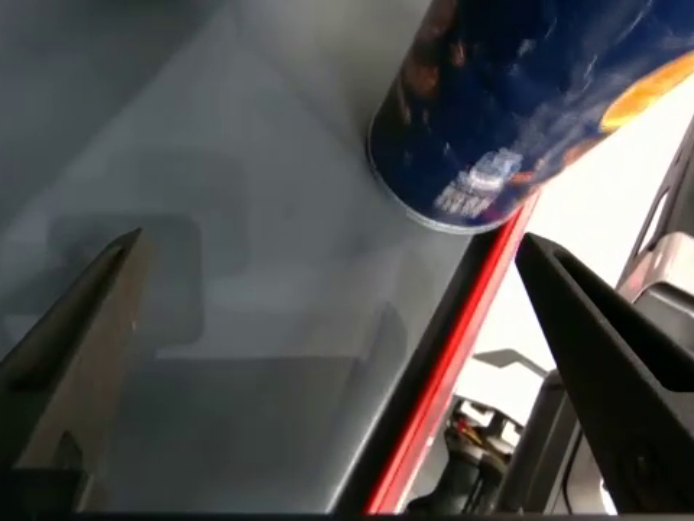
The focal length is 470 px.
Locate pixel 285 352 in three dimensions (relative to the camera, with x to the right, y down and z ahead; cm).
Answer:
(-2.0, 2.9, 14.9)

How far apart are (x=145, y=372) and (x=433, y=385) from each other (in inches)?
3.62

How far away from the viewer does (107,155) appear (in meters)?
0.158

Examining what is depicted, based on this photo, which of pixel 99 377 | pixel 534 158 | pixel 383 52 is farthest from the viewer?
pixel 383 52

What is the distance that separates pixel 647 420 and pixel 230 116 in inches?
6.02

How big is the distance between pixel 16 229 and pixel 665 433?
17.4 cm

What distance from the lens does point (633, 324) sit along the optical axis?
10.3cm

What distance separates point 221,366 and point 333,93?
4.46 inches

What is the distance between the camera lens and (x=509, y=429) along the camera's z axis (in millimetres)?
992

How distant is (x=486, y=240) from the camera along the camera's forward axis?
18.5cm

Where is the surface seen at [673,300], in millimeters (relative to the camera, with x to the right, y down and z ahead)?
(245, 31, 383)

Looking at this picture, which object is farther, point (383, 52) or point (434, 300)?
point (383, 52)

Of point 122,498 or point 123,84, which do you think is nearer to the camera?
point 122,498

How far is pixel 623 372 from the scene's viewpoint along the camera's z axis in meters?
0.095

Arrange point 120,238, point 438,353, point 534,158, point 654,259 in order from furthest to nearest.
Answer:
point 654,259 → point 438,353 → point 534,158 → point 120,238

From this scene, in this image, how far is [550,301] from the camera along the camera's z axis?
11.9 cm

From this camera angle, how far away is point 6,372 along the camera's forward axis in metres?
0.073

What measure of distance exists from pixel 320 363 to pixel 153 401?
0.052 metres

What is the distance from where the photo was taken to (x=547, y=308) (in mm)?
120

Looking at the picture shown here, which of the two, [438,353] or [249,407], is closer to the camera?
[249,407]

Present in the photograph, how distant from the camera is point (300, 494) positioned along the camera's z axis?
5.34 inches

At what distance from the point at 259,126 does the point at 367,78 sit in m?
0.050

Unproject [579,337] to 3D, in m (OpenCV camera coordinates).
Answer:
(0.050, 0.017, 0.108)
